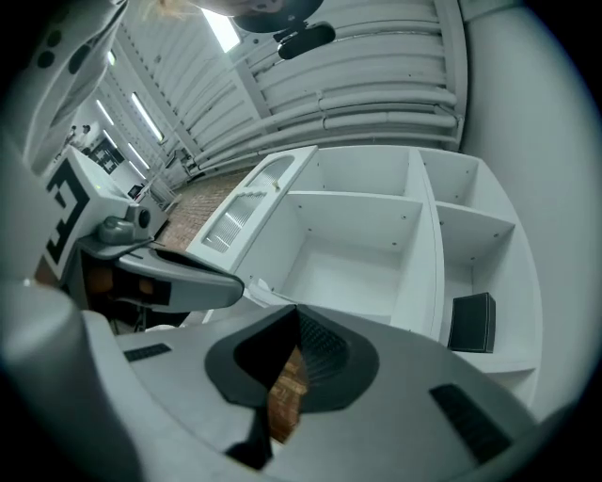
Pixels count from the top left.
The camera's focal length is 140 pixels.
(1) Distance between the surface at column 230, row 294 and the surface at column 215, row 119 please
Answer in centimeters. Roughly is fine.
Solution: 264cm
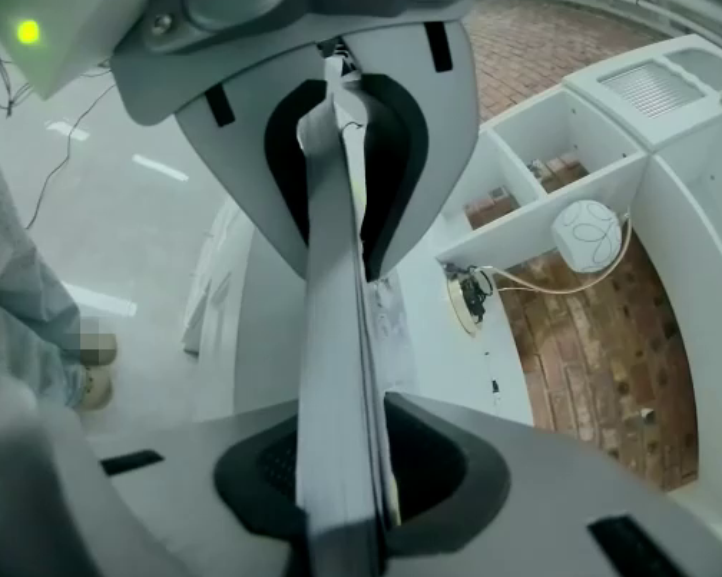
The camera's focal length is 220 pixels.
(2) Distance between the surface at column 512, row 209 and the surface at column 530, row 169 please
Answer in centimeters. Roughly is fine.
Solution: 26cm
